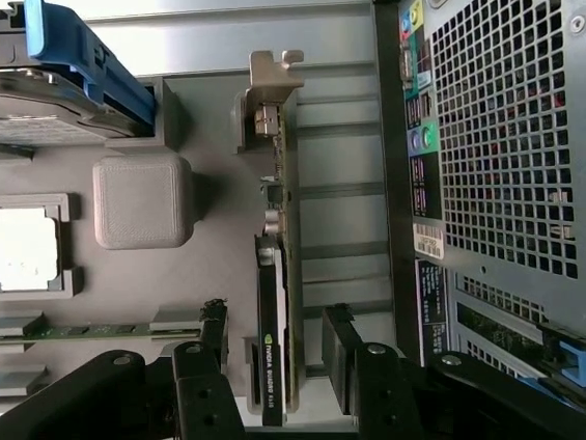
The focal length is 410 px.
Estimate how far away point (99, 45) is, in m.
0.14
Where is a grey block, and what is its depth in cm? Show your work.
Pixel: (142, 202)
Endpoints: (93, 203), (193, 199)
Apparent size = sqrt((193 - 93)**2 + (203 - 199)**2) = 100 px
True size ~ 3.1 cm
Distance from the camera = focal length * true size / apparent size = 410 * 3.1 / 100 = 12.7 cm
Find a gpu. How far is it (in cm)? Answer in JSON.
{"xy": [274, 296], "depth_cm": 19.0}
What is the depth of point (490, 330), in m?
0.21
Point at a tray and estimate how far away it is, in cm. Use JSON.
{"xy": [214, 149], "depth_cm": 26.5}
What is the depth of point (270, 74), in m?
0.14
